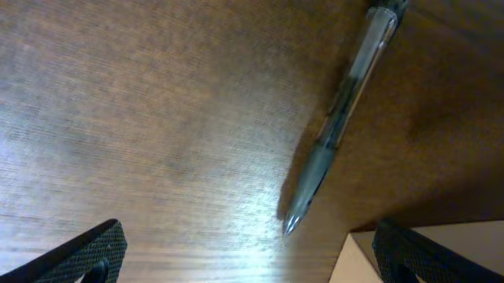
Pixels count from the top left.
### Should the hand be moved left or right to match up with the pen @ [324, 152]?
Right

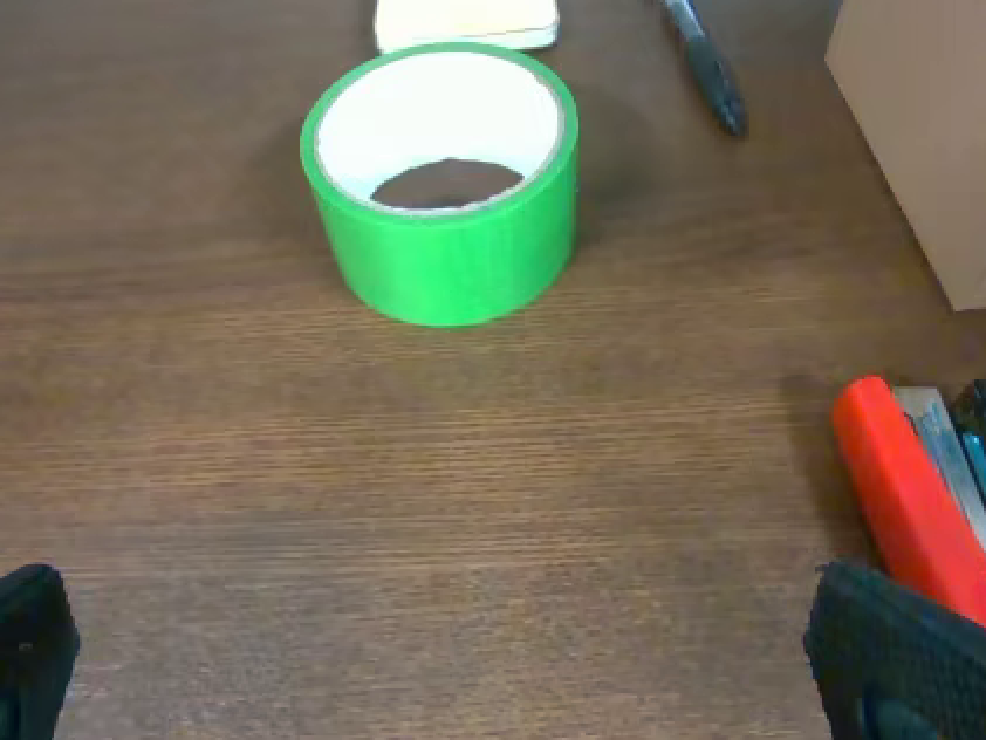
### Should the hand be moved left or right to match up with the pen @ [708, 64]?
Right

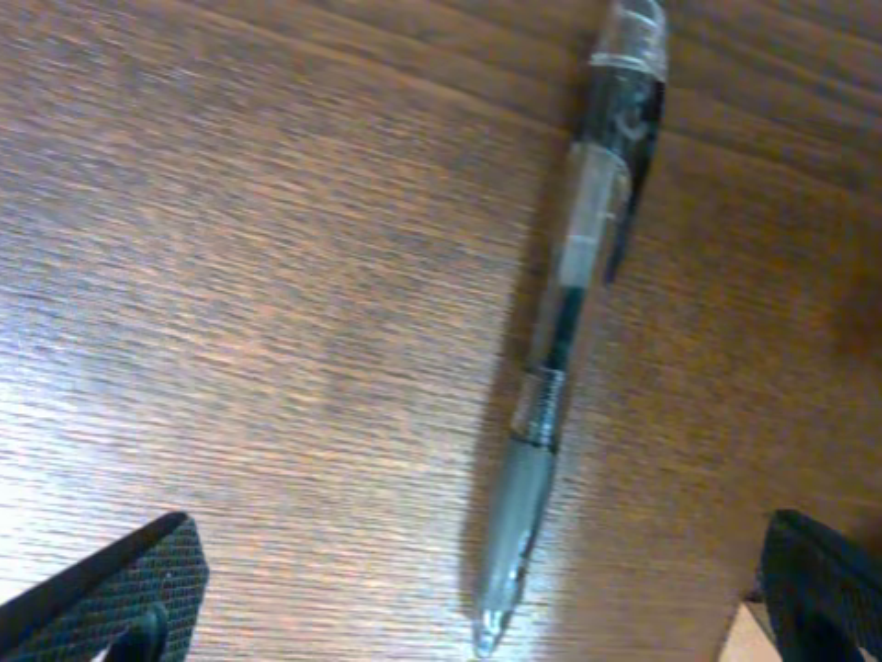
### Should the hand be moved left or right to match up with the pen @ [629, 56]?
Right

